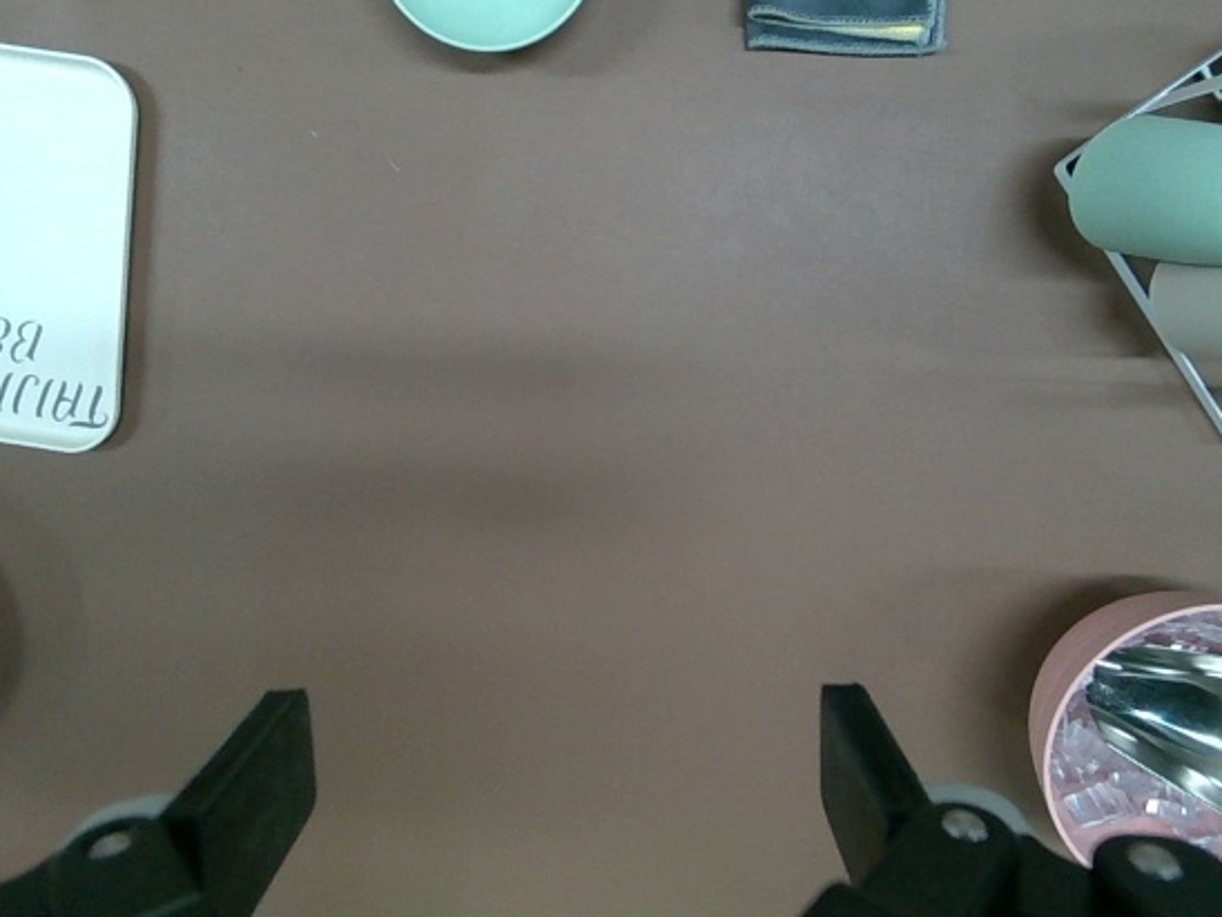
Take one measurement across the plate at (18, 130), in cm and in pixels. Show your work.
Physical span ≈ 26.6 cm
Edge pixels: (21, 47), (21, 442)
Apparent span = 442 - 47 = 395 px
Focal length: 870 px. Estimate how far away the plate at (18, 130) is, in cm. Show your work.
Distance = focal length × physical span / apparent span = 870 × 26.6 / 395 = 58.6 cm
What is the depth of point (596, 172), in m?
0.562
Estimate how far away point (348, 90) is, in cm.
56.1
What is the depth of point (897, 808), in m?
0.113
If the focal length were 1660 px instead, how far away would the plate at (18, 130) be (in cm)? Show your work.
Distance = focal length × physical span / apparent span = 1660 × 26.6 / 395 = 111.8 cm
